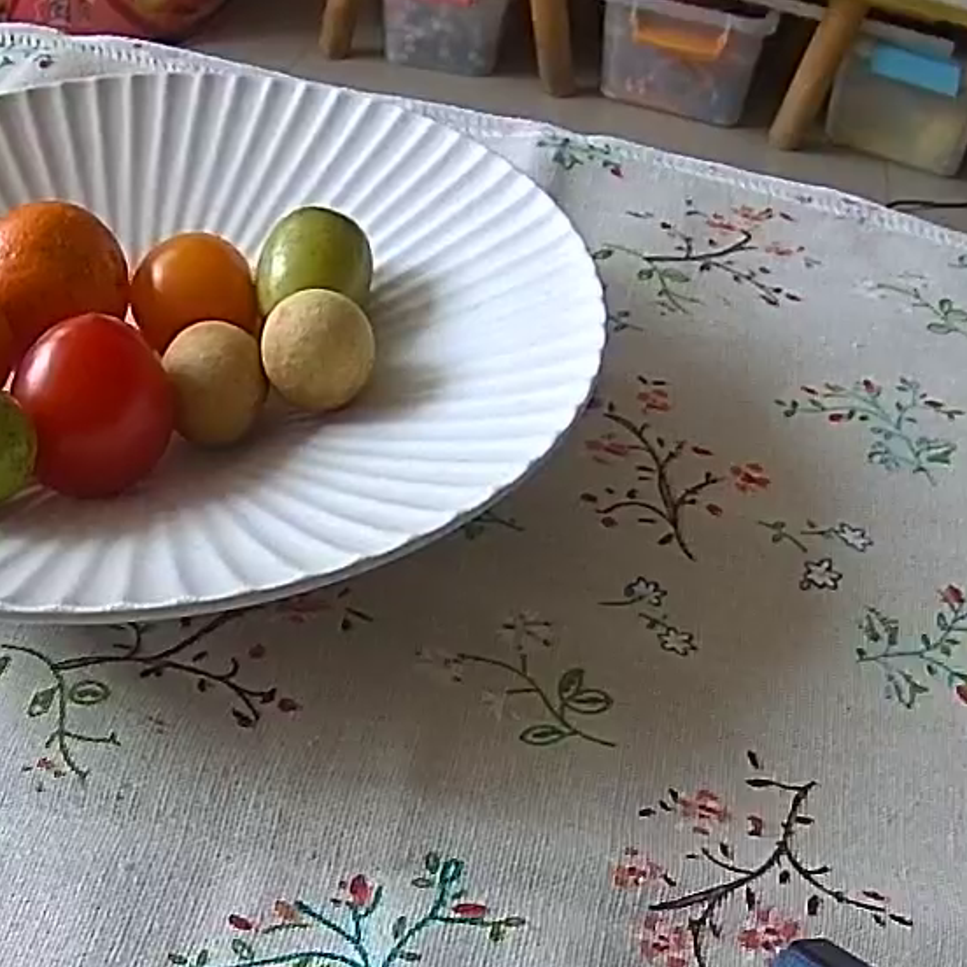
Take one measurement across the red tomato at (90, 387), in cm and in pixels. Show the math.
Actual size ≈ 3.7 cm
Opposite edges: (70, 319), (122, 493)
Apparent size = sqrt((122 - 70)^2 + (493 - 319)^2) = 182 px
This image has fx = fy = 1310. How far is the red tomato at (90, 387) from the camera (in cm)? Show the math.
Distance from the camera = focal length * actual size / apparent size = 1310 * 3.7 / 182 = 26.6 cm
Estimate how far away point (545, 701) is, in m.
0.248
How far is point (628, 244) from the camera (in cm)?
36.2
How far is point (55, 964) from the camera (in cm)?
20.7
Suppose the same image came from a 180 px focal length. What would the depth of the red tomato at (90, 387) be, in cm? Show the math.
Distance from the camera = focal length * actual size / apparent size = 180 * 3.7 / 182 = 3.7 cm
